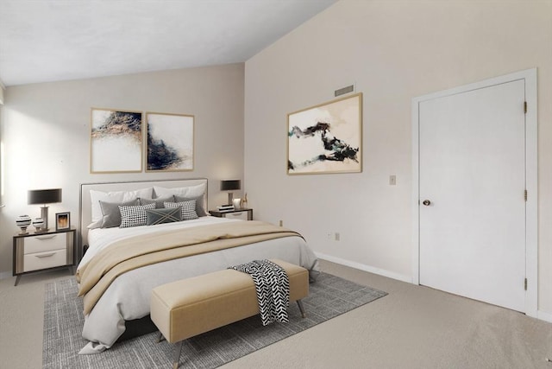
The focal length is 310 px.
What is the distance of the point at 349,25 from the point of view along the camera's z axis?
4160 millimetres

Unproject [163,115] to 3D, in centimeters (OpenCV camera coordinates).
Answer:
(-188, -115, 519)

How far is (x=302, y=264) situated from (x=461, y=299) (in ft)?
5.19

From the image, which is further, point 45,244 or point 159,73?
point 159,73

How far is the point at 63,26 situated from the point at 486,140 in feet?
13.4

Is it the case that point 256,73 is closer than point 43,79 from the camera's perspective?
No

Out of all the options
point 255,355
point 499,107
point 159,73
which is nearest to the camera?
point 255,355

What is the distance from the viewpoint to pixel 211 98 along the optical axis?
5.77 metres

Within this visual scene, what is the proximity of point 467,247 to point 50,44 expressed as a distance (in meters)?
4.64

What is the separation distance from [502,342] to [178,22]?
4.31 meters

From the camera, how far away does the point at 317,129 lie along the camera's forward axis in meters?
4.69

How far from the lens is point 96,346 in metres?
2.15

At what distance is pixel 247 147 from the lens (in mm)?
6203

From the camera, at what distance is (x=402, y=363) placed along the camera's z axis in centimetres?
200

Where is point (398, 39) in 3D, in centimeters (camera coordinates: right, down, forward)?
(142, -167, 360)

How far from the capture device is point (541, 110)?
2584 millimetres

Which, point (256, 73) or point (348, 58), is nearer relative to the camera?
point (348, 58)

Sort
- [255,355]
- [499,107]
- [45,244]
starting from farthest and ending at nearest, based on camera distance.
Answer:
[45,244], [499,107], [255,355]

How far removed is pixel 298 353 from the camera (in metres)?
2.13

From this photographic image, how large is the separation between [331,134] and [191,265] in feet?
9.11

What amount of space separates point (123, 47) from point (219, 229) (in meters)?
2.53

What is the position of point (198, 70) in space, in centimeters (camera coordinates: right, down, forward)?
(-139, -204, 559)

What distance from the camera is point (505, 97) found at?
110 inches
